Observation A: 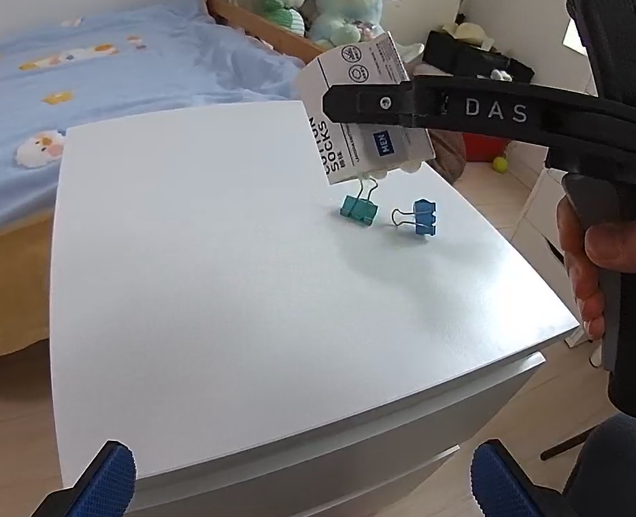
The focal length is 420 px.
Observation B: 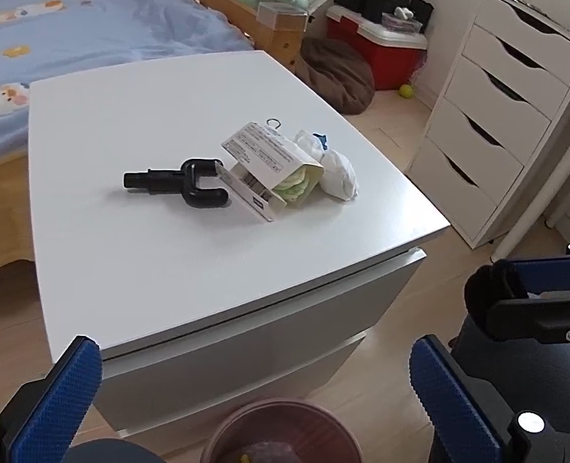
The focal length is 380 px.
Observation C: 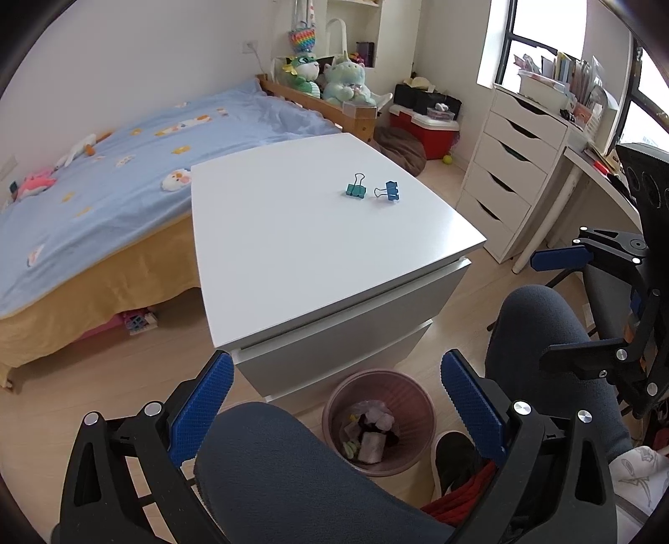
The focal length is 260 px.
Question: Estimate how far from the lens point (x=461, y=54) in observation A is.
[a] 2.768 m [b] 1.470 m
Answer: b

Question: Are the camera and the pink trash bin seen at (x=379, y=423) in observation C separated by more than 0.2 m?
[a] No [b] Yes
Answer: b

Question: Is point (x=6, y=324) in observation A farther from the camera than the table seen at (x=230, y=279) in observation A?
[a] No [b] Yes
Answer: b

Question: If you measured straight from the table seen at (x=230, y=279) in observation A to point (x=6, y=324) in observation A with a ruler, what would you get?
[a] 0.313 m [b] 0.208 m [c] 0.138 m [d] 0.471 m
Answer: d

